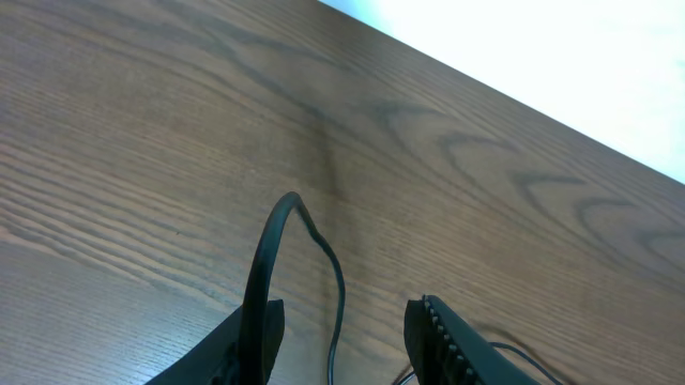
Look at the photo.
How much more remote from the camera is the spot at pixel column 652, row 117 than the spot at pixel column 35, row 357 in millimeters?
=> Around 111 millimeters.
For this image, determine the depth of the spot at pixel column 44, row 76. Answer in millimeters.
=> Around 323 millimeters.
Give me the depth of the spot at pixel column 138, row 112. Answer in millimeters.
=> Around 337 millimeters.
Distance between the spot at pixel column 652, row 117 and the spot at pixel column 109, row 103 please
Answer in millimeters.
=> Around 585 millimeters.
